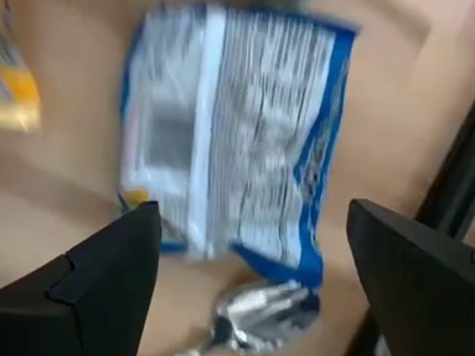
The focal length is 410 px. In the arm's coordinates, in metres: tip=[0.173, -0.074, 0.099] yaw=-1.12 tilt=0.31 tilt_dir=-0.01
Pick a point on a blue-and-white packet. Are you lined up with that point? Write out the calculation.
Blue-and-white packet: pixel (228, 125)
Going straight down, the gripper lands at: (222, 179)
Error right in the image ≈ 0.003 m
Error up in the image ≈ 0.025 m
Image right, in the arm's axes = (cos(yaw), sin(yaw)) = (cos(-1.12), sin(-1.12)) = (0.436, -0.900)
Image up, in the arm's axes = (-sin(yaw), cos(yaw)) = (0.900, 0.436)
Move = error right × image right + error up × image up = 0.003 × (0.436, -0.900) + 0.025 × (0.900, 0.436) = (0.024, 0.008) m
Target = tip + move = (0.173, -0.074) + (0.024, 0.008) = (0.197, -0.066) m
Length of the move = √(0.024² + 0.008²) = 0.025 m
Lined up (within 0.02 m)? 0.025 ≥ 0.02, so no
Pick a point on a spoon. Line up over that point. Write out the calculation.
Spoon: pixel (258, 313)
Going straight down, the gripper lands at: (222, 179)
Error right in the image ≈ 0.022 m
Error up in the image ≈ -0.078 m
Image right, in the arm's axes = (cos(yaw), sin(yaw)) = (cos(-1.12), sin(-1.12)) = (0.436, -0.900)
Image up, in the arm's axes = (-sin(yaw), cos(yaw)) = (0.900, 0.436)
Move = error right × image right + error up × image up = 0.022 × (0.436, -0.900) + (-0.078) × (0.900, 0.436) = (-0.061, -0.054) m
Target = tip + move = (0.173, -0.074) + (-0.061, -0.054) = (0.112, -0.128) m
Length of the move = √((-0.061)² + (-0.054)²) = 0.081 m
Lined up before moving (within 0.02 m)? 0.081 ≥ 0.02, so no
